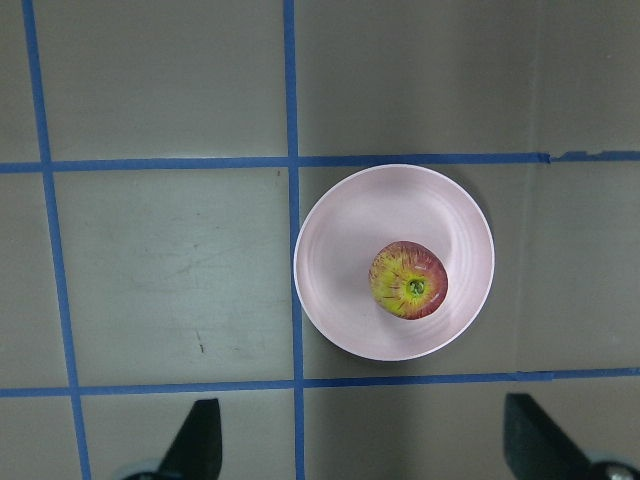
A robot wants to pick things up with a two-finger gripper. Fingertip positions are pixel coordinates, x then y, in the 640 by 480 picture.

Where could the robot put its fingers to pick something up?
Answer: [[367, 305], [443, 250]]

